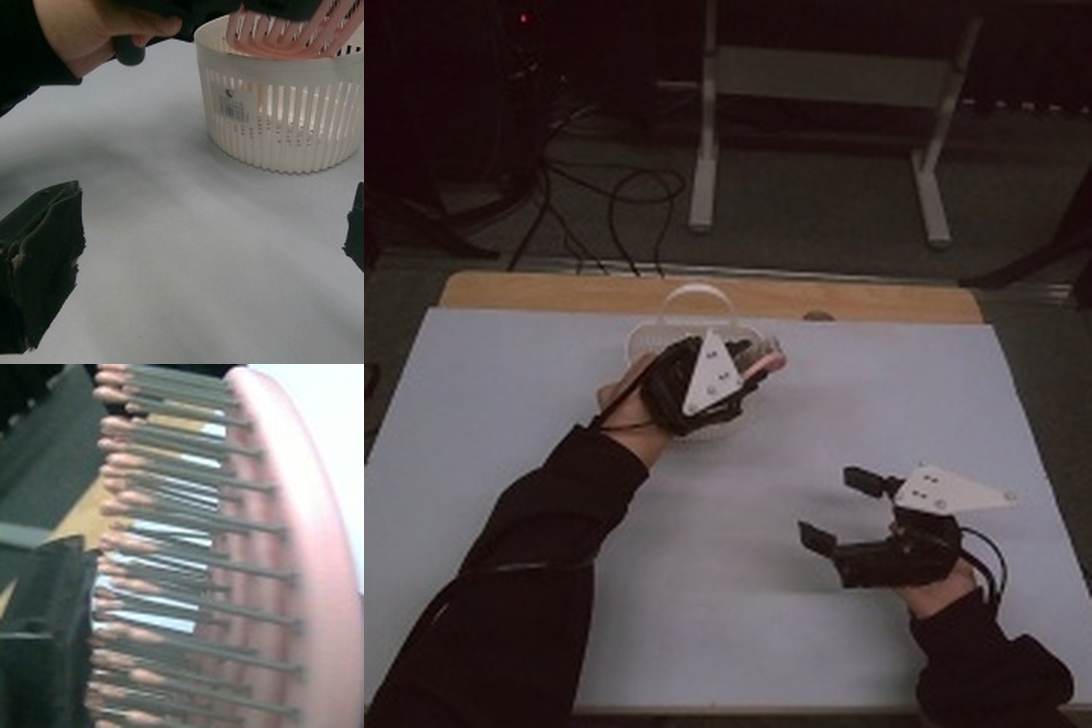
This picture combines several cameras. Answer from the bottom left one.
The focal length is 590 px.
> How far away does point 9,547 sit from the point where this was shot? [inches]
Close to 68.4in.
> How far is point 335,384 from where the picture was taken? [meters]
Around 0.432m.
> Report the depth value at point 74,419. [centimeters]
Approximately 223.0cm.
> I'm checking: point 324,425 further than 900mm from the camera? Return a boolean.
False
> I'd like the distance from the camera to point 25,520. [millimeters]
1829mm or so.
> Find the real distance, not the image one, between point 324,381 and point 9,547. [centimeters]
It comes to 144.4cm.
